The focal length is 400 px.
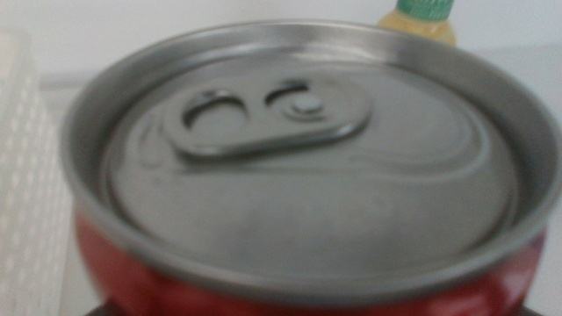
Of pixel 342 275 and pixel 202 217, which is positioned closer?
pixel 342 275

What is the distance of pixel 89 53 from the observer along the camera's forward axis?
43.7 cm

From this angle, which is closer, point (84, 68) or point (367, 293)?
point (367, 293)

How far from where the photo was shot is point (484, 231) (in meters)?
0.25

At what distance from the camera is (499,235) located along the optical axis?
0.25 meters

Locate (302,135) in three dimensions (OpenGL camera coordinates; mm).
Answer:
(15, 15, -273)

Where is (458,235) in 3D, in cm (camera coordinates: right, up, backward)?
(10.7, -4.7, -24.1)

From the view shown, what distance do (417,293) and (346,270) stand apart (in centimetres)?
12.7

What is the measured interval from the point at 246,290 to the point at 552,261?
280mm

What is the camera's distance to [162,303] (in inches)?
3.20

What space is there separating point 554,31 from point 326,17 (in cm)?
34.5

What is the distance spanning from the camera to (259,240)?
22.3cm

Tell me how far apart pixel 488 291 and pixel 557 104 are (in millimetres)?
342

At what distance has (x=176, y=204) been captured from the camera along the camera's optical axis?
0.784ft

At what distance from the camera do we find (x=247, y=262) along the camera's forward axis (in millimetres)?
213

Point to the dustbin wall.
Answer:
[26, 185]

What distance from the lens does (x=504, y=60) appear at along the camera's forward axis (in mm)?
568

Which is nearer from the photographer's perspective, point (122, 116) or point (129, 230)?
point (129, 230)
